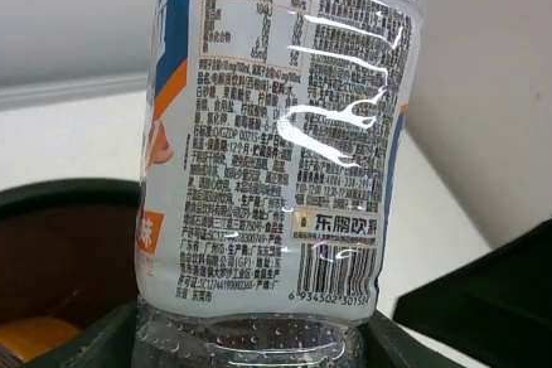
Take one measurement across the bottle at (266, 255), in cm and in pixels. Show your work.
Actual span ≈ 5.9 cm
Edges: (138, 244), (380, 265)
Apparent span = √((380 - 138)² + (265 - 244)²) = 243 px
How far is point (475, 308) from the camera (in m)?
0.206
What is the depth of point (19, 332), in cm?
22.7
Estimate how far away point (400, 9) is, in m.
0.115
